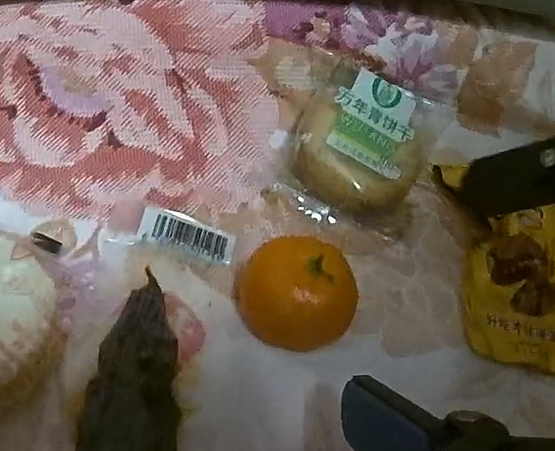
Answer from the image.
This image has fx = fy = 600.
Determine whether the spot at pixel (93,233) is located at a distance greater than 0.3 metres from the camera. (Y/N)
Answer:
N.
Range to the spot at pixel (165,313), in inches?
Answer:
7.3
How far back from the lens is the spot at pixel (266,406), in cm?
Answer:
16.8
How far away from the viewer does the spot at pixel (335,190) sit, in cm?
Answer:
21.9
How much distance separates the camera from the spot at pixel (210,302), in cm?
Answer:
19.0
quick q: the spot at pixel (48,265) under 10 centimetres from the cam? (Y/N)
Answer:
N.
